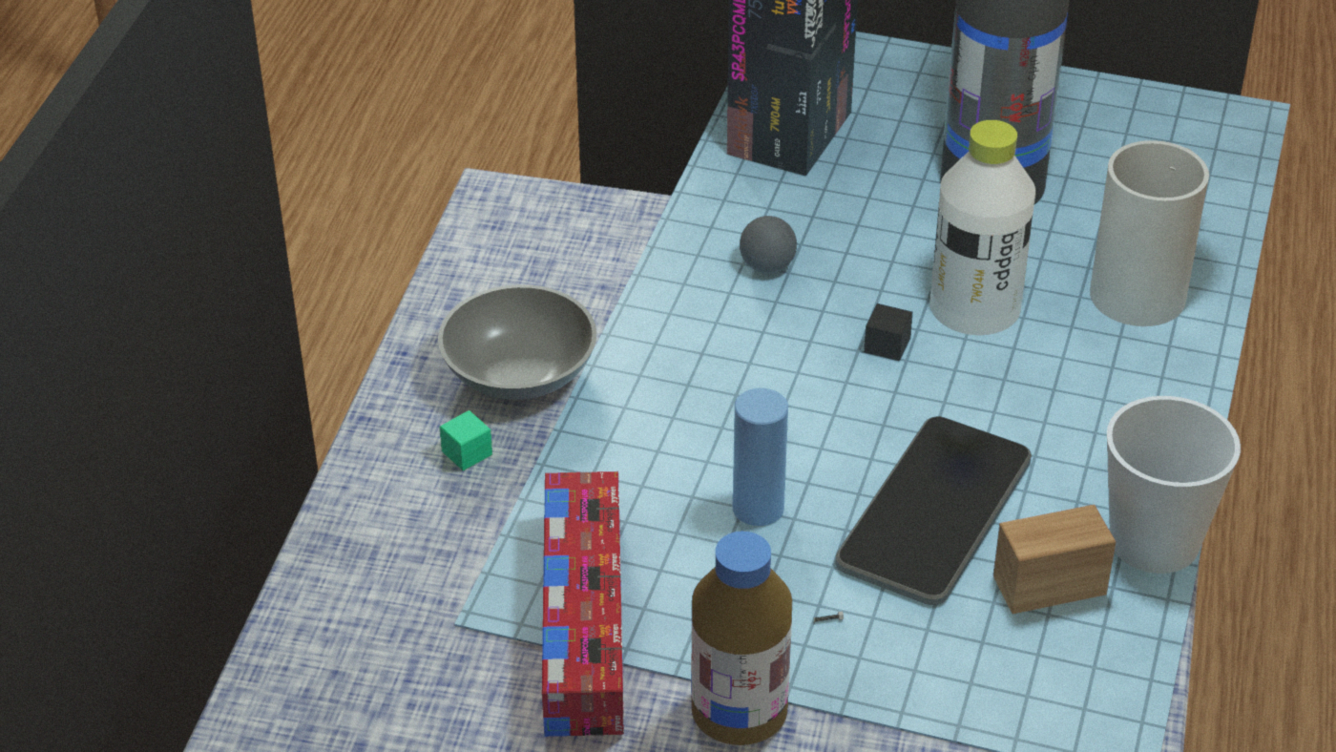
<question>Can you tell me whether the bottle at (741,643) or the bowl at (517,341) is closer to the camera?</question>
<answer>bottle</answer>
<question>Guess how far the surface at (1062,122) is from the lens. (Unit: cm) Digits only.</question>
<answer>178</answer>
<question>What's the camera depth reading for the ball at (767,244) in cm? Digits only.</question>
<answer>162</answer>
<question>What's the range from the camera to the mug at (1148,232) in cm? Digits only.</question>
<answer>155</answer>
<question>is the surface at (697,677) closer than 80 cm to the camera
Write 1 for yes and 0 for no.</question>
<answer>0</answer>
